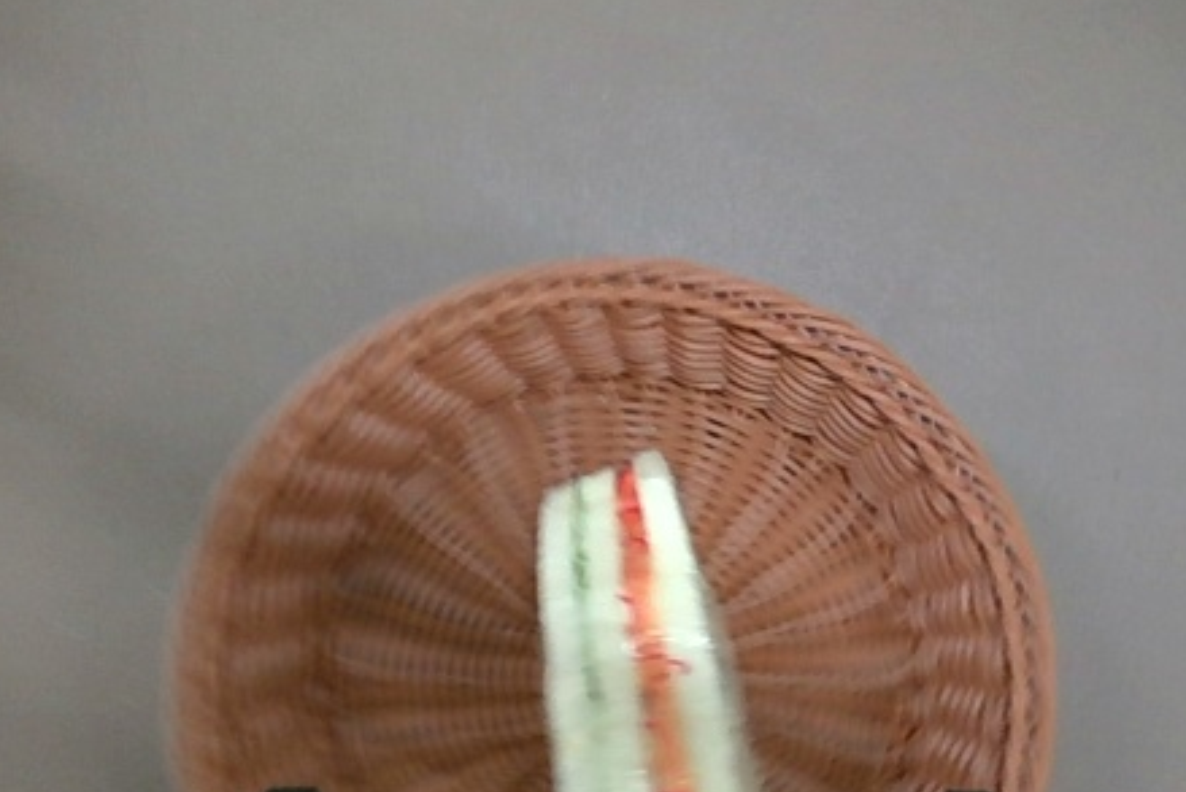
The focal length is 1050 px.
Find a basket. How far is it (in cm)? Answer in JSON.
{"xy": [360, 650], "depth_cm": 38.3}
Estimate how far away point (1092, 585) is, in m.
0.405
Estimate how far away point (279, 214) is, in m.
0.385
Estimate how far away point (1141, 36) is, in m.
0.395
